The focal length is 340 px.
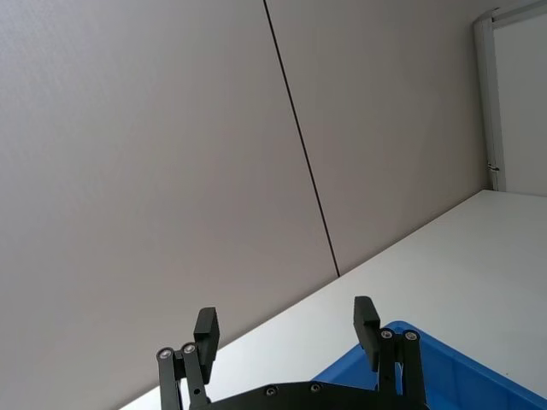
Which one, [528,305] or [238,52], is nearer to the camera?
[528,305]

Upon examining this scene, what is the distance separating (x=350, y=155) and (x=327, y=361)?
0.34m

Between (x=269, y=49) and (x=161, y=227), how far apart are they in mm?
299

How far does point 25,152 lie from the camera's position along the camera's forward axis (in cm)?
37.3

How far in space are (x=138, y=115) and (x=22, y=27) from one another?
0.14 metres

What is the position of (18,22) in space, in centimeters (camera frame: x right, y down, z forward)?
(-27.2, -19.7, 35.7)

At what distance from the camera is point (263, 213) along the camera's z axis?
52.5 cm

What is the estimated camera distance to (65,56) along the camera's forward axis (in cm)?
37.9

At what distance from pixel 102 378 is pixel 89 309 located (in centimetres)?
10.1

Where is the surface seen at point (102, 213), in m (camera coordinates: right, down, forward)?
(-0.214, 0.008, 0.419)

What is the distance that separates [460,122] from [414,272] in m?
0.40

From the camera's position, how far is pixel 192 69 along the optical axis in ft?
1.46

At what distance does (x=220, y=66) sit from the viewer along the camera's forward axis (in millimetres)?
461

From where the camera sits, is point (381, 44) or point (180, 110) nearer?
point (180, 110)

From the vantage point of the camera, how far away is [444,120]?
68.4 cm

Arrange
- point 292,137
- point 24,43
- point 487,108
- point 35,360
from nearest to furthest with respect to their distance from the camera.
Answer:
point 24,43, point 35,360, point 292,137, point 487,108

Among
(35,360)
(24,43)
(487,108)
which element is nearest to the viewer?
(24,43)

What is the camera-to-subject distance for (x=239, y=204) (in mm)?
504

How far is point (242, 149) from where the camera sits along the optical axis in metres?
0.49

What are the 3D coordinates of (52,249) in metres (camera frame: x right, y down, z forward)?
(-0.264, 0.052, 0.400)

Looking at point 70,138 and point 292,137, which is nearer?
point 70,138

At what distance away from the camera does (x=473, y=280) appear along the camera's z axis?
1.452ft

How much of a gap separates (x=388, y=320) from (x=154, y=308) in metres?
0.31
